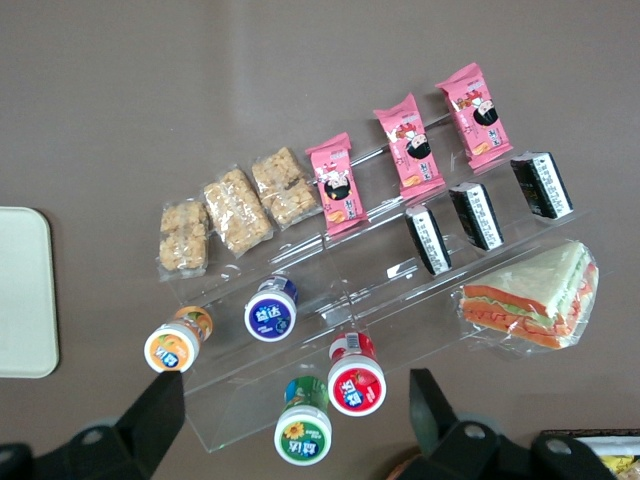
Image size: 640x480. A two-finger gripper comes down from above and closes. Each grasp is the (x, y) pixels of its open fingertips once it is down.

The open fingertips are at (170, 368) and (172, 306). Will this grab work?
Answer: Yes

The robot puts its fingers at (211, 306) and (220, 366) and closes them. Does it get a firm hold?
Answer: No

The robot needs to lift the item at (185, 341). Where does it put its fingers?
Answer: [[157, 317], [205, 360]]

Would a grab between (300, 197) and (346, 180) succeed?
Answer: No

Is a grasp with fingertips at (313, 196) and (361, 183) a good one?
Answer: Yes

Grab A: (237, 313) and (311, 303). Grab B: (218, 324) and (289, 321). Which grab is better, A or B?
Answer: A

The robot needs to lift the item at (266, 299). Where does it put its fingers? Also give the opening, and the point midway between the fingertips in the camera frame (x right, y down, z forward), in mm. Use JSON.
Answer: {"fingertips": [[242, 295], [304, 320]], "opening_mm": 77, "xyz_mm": [-59, 78, 445]}

